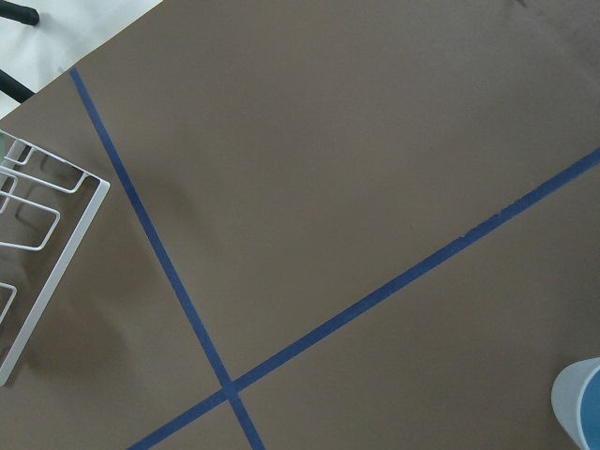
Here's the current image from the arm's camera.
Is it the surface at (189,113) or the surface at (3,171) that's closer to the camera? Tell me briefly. The surface at (3,171), by the look of it.
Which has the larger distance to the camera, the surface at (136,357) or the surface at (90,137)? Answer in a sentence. The surface at (90,137) is further.
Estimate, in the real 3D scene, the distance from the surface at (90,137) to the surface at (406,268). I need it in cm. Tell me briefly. Estimated: 35.3 cm.
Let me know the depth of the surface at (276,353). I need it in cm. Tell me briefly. Close to 37.0 cm.
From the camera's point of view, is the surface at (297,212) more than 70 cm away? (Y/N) N.
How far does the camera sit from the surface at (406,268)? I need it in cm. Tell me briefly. Somewhere near 36.0 cm.
